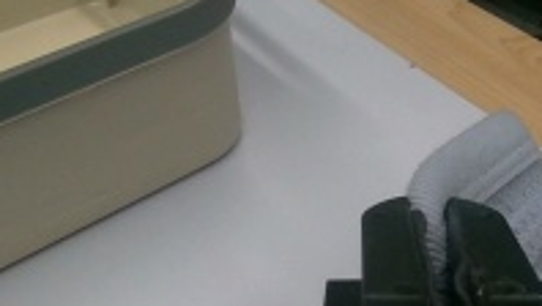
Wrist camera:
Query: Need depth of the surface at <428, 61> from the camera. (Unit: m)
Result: 0.368 metres or so.
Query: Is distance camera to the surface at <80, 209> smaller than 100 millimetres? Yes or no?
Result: No
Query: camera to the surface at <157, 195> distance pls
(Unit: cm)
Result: Estimated at 29.0 centimetres.
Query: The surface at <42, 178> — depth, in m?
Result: I'd say 0.246 metres.
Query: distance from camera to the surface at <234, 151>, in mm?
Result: About 305 millimetres from the camera.
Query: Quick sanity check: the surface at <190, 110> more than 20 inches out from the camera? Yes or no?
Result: No
